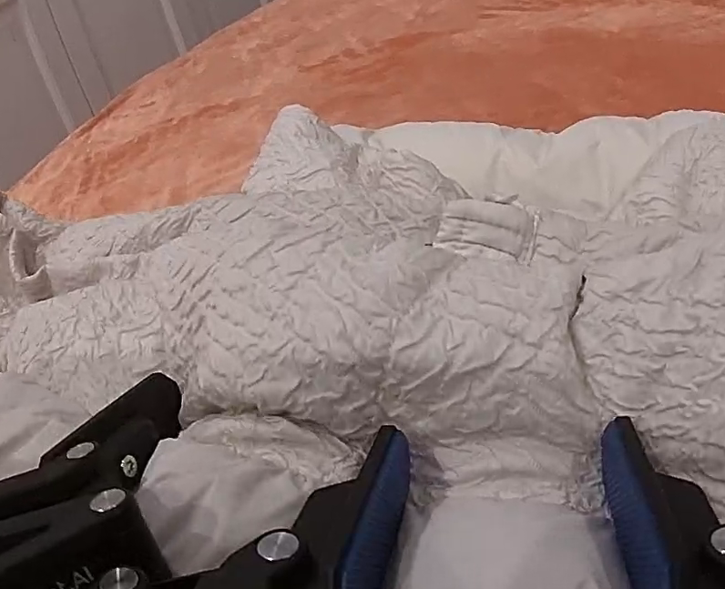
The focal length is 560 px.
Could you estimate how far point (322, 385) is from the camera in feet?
0.422

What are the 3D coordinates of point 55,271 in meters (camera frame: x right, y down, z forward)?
(-0.134, -0.010, 0.217)

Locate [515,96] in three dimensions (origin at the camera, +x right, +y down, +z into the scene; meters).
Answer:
(0.091, -0.126, 0.329)

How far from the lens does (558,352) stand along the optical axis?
0.113 m

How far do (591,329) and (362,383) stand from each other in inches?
2.06

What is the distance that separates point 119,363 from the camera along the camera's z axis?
0.530 ft

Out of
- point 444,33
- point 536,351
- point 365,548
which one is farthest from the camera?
point 444,33

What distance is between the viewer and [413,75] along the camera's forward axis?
1.301ft

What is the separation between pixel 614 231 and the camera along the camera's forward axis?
0.443 ft

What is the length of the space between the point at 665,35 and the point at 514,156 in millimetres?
278

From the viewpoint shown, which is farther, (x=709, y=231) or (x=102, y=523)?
(x=709, y=231)

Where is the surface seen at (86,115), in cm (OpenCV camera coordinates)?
(-67.5, -40.6, 117.1)

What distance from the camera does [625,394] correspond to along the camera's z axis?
0.351ft

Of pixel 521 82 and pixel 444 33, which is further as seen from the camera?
pixel 444 33

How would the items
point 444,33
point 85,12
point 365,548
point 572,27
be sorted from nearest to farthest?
point 365,548 → point 572,27 → point 444,33 → point 85,12

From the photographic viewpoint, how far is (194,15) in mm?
1386

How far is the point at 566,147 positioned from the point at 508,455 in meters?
0.125

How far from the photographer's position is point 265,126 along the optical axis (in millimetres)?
390

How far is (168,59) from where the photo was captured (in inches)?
53.05

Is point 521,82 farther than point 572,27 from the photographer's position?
No

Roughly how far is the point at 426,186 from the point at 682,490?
130mm

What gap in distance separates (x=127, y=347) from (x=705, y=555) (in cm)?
15.9

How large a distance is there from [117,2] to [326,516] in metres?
1.446
